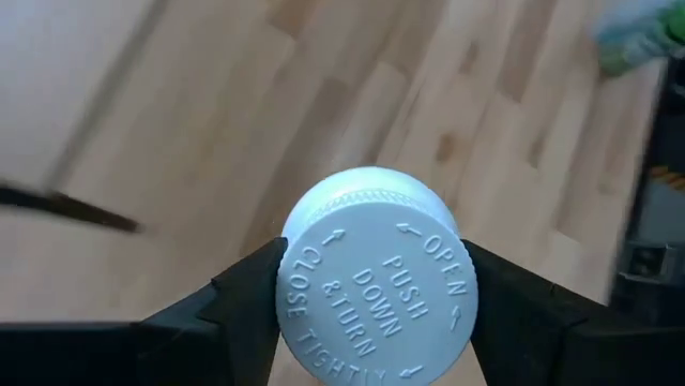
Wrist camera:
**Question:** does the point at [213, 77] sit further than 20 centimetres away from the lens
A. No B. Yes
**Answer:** B. Yes

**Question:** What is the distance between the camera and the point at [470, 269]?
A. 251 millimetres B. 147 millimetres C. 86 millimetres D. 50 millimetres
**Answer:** C. 86 millimetres

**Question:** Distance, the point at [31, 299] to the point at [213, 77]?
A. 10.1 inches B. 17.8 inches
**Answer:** A. 10.1 inches

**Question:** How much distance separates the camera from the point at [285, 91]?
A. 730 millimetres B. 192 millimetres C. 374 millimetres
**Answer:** C. 374 millimetres

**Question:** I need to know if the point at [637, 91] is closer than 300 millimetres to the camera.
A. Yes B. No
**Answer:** B. No

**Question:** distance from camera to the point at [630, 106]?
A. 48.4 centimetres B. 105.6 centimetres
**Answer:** A. 48.4 centimetres

